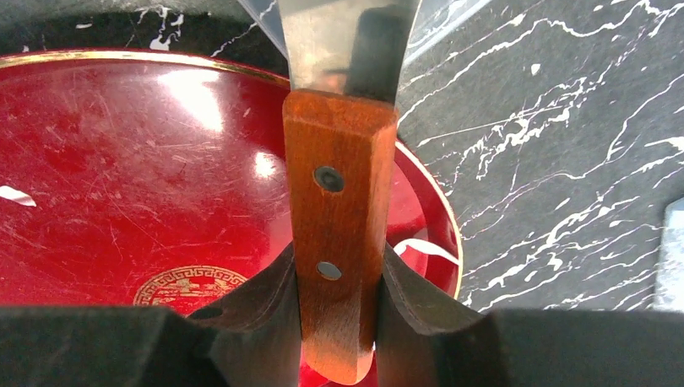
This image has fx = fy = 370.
Q1. I'm wondering how far pixel 674,216 is from pixel 583,221. (Unit: centimetres)
A1. 7 centimeters

Q2. Estimate, in the real 3D scene, the distance from pixel 159,134 to pixel 38,147. (Unit: centimetres)
A2. 4 centimeters

Q3. How long would a straight line from pixel 464,251 to pixel 133,295 be? (Unit: centimetres)
A3. 20 centimeters

Q4. Find the depth of pixel 133,295. (Unit: centimetres)
A4. 20 centimeters

Q5. Who's farther from the camera here, pixel 159,134 or pixel 674,216?
A5. pixel 674,216

Q6. distance camera pixel 464,251
(Unit: centimetres)
A6. 24 centimeters

Q7. With pixel 8,177 as zero, what's the depth of pixel 583,221? (Unit: centimetres)
A7. 10 centimeters

